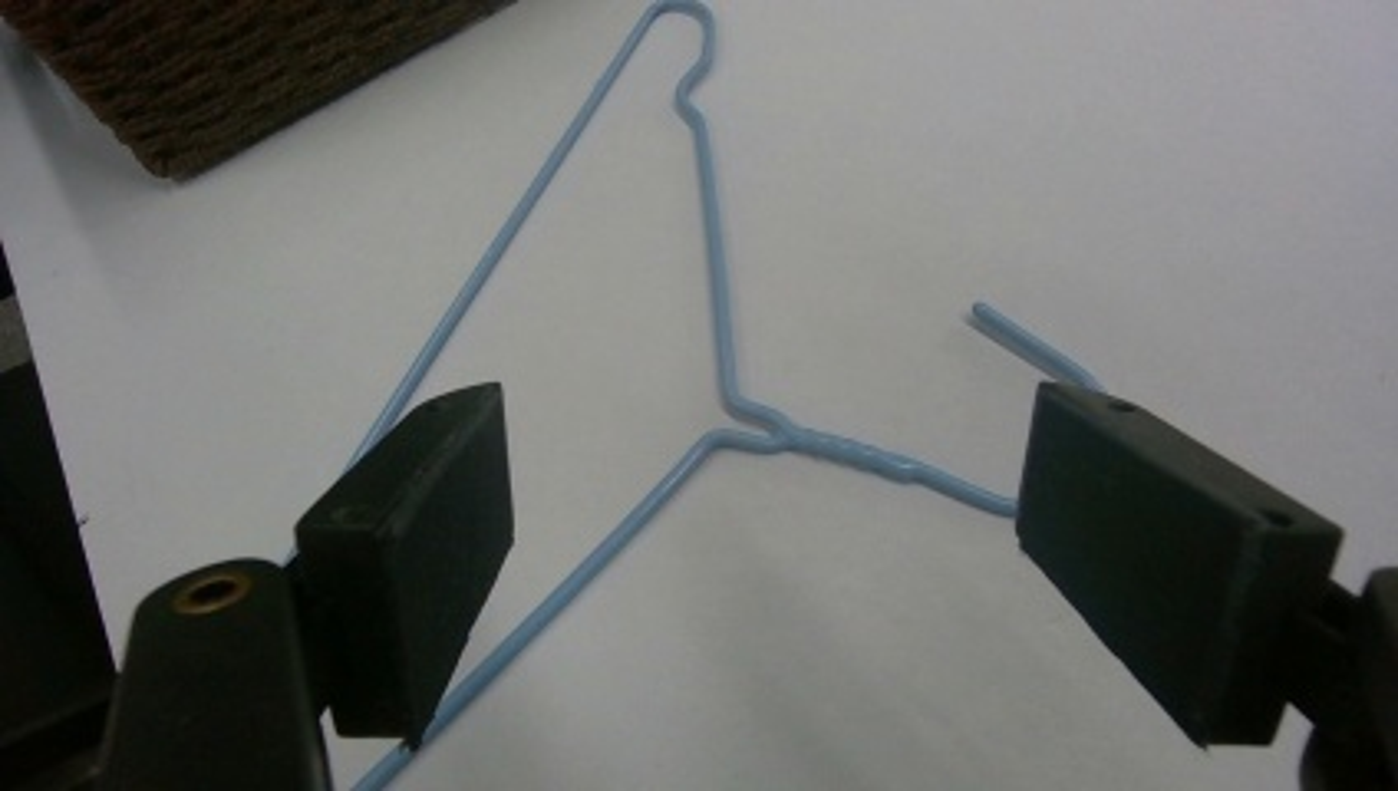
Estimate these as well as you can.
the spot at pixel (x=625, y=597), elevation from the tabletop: 0.0 cm
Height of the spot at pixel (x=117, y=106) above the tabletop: 3.6 cm
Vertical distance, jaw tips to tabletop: 7.5 cm
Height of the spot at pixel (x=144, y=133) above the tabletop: 2.4 cm
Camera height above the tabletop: 17.4 cm
